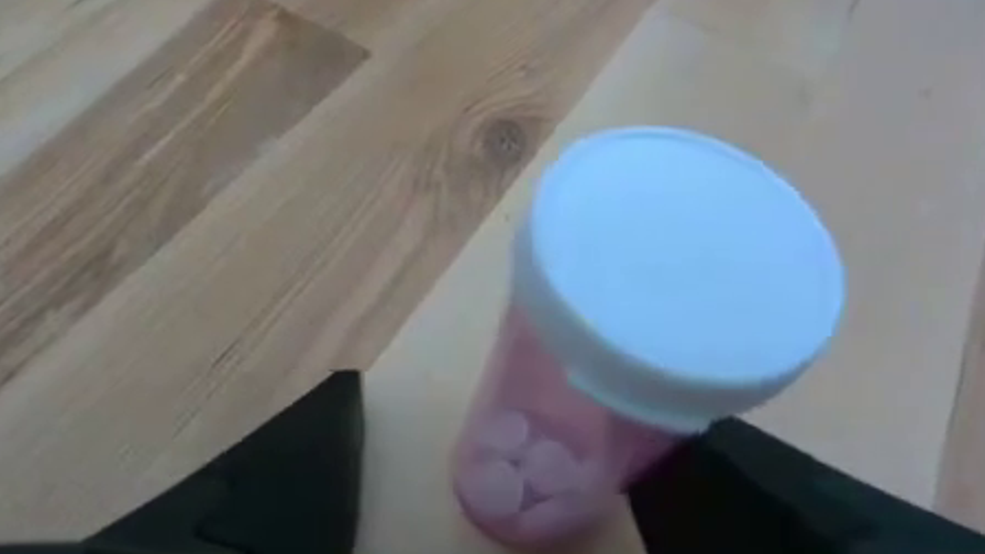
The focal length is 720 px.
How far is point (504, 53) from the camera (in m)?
0.17
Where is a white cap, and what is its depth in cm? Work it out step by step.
Location: (678, 267)
Edges: (558, 160), (784, 386)
Span in the image = √((784 − 558)² + (386 − 160)²) = 320 px
Physical span ≈ 2.7 cm
Distance from the camera = focal length × physical span / span in the image = 720 × 2.7 / 320 = 6.1 cm
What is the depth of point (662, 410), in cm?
6.1
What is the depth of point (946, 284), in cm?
14.1
